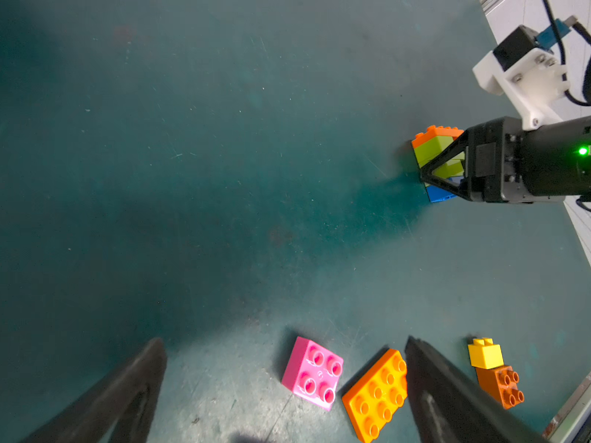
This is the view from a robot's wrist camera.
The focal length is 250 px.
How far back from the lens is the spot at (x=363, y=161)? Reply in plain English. The distance between the lens and the spot at (x=363, y=161) is 10 inches.
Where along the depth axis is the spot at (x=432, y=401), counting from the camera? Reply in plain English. In this image, the depth of the spot at (x=432, y=401) is roughly 3 inches.
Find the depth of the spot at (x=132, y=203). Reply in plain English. The estimated depth of the spot at (x=132, y=203) from the camera is 6 inches.
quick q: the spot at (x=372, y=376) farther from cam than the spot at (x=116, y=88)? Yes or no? Yes.
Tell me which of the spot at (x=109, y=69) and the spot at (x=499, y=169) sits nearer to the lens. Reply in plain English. For the spot at (x=109, y=69) versus the spot at (x=499, y=169), closer to the camera is the spot at (x=109, y=69).
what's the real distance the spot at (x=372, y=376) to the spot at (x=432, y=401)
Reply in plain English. distance from the spot at (x=372, y=376) to the spot at (x=432, y=401) is roughly 5 inches
